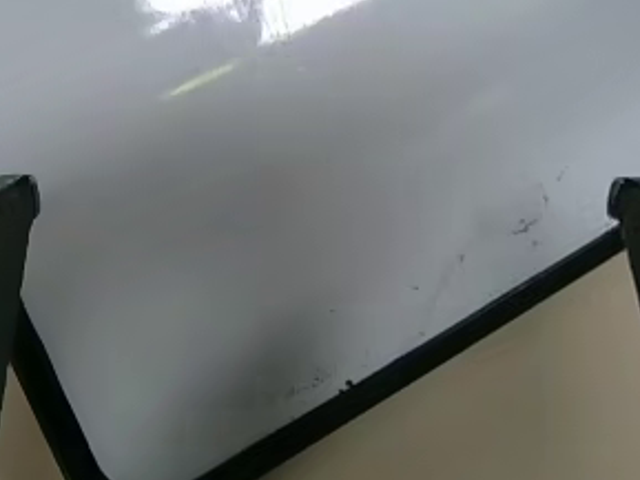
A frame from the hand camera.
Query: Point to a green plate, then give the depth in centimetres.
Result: I don't see any green plate in this image.
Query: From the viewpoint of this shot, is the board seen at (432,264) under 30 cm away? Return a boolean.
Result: True
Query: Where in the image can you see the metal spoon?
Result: No metal spoon in view, so I can't say.
